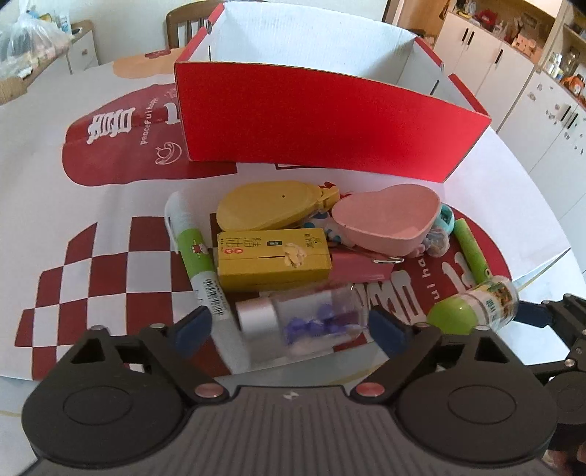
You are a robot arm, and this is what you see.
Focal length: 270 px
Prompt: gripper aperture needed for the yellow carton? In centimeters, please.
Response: 3.9 centimeters.

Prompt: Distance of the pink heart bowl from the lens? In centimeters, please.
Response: 16.4 centimeters.

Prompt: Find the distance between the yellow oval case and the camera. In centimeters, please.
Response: 19.0 centimeters.

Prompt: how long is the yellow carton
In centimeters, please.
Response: 7.0 centimeters.

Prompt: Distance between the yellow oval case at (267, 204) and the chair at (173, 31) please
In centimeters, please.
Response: 102.0 centimeters.

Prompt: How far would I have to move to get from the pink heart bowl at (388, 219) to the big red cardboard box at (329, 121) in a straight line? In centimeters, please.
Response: 9.6 centimeters.

